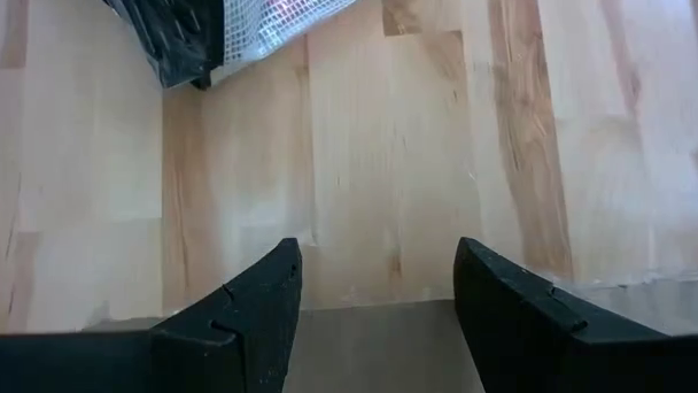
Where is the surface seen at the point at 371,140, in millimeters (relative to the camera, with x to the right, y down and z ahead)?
(13, -32, 217)

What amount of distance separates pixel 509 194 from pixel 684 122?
0.345ft

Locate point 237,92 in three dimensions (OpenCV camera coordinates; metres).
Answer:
(-0.068, -0.063, 0.227)

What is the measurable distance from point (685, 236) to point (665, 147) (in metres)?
0.05

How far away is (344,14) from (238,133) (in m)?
0.10

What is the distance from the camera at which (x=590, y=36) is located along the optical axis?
0.706ft

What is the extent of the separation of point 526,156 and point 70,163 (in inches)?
10.78

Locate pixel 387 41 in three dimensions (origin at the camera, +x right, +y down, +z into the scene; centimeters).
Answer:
(2.3, -9.3, 22.4)

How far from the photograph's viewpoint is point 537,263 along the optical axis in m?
0.20

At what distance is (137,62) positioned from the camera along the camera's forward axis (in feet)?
0.77

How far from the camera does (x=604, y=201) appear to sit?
0.668ft

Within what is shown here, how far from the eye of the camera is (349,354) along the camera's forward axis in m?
0.20

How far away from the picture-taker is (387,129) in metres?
0.22

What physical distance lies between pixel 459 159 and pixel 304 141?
0.09 m

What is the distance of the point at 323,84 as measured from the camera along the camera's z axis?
0.22 meters

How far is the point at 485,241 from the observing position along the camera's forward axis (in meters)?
0.21

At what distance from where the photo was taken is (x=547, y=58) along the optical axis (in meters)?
0.21

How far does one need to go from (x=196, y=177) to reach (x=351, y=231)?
3.87 inches
